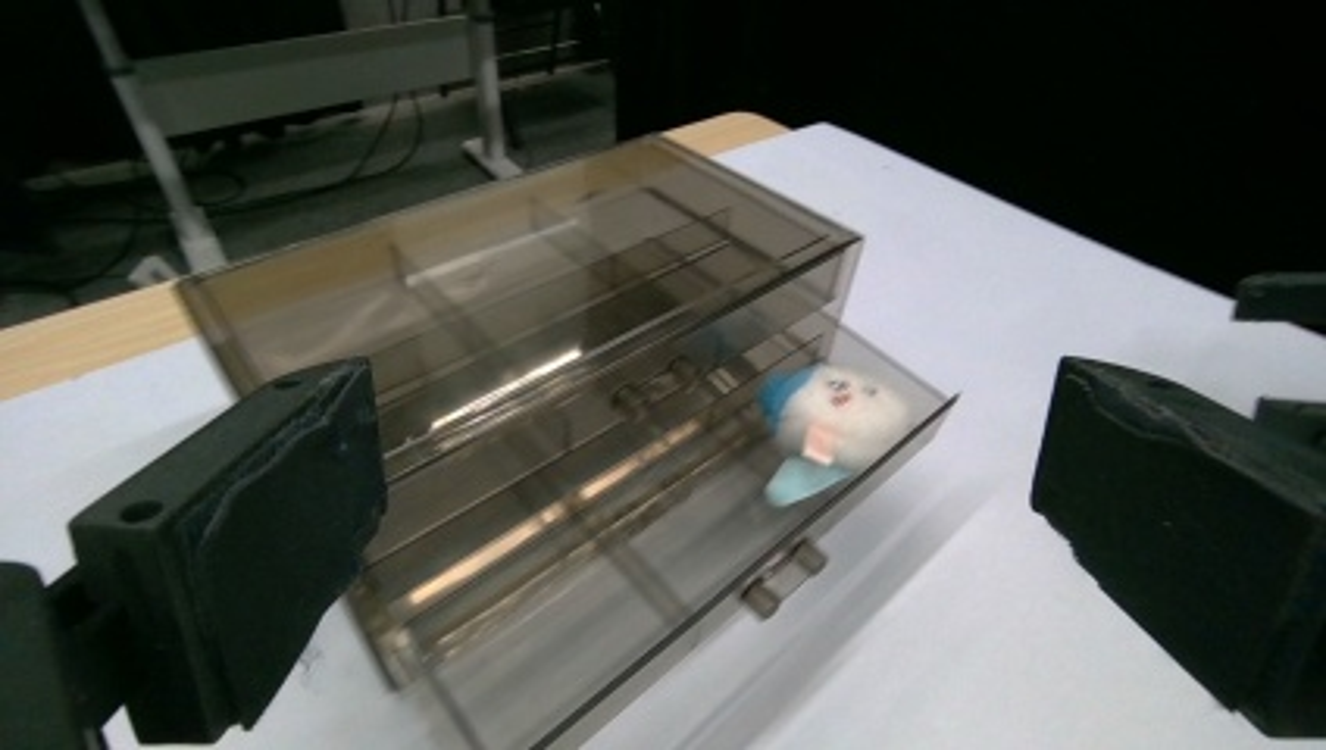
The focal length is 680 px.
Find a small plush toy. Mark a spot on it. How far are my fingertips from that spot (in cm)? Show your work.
Where the fingertips would meet: at (721, 420), depth ≈ 11.4 cm
Small plush toy: at (836, 414), depth ≈ 25.1 cm
Forward = object depth - fingertip depth = 25.1 - 11.4 = 13.7 cm
Right of the fingertips ≈ 5.4 cm
Down from the fingertips ≈ 0.7 cm
Straight-line distance = √(forward² + right² + down²) = √(13.7² + 5.4² + 0.7²) = 14.7 cm
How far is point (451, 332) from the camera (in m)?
0.242
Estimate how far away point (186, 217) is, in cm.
141.9
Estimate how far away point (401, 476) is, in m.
0.185
